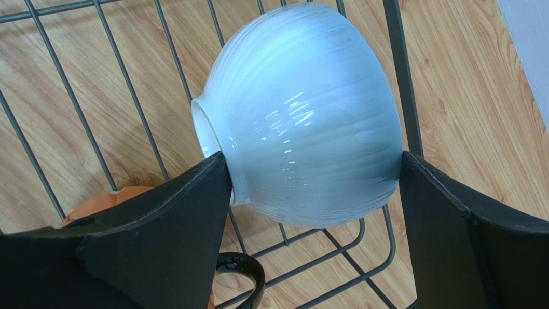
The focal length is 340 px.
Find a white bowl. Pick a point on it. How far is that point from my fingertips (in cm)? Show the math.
Where the fingertips would meet: at (311, 161), depth: about 14.9 cm
White bowl: at (295, 112), depth: about 12.5 cm
Ahead = object depth - fingertip depth = 12.5 - 14.9 = -2.4 cm
Right of the fingertips: about -0.6 cm
Down from the fingertips: about -2.1 cm
Total distance = sqrt(ahead^2 + right^2 + down^2) = sqrt((-2.4)^2 + (-0.6)^2 + (-2.1)^2) = 3.2 cm
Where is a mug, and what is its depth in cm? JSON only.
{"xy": [237, 263], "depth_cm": 21.9}
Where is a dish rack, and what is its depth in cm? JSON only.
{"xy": [35, 12], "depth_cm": 18.6}
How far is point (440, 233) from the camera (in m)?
0.09
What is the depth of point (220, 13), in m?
0.23
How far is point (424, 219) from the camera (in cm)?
10.7
